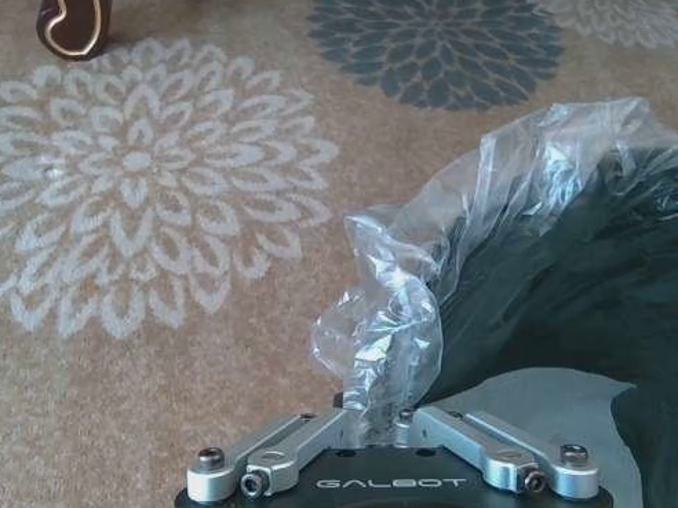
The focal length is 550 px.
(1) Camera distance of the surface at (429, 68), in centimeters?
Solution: 75.3
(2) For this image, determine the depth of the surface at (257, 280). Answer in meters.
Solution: 0.542
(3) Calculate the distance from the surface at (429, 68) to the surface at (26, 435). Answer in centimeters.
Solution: 63.7
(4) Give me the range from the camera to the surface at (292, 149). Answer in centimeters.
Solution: 64.9
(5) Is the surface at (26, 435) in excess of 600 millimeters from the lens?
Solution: No
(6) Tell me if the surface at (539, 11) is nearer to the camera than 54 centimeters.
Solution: No
